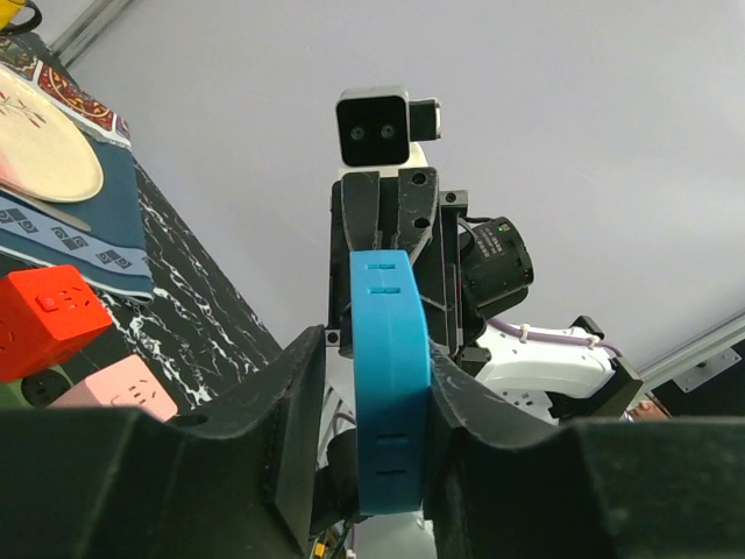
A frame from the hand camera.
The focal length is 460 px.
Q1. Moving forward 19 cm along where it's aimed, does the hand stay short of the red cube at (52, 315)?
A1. No

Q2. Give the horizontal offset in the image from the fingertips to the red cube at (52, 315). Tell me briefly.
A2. 22.8 cm left, approximately.

